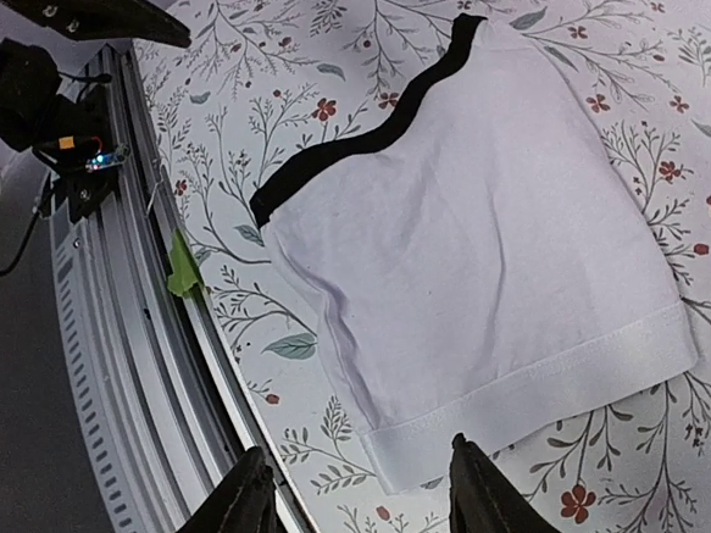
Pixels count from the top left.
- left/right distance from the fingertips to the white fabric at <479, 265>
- 6.1 cm right
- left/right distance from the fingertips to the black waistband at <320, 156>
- 2.0 cm left
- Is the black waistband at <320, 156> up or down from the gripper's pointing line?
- Up
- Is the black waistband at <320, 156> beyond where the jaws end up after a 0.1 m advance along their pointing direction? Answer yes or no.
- Yes
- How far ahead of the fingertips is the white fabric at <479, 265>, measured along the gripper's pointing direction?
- 11.7 cm
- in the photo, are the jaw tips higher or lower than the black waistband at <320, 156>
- Lower
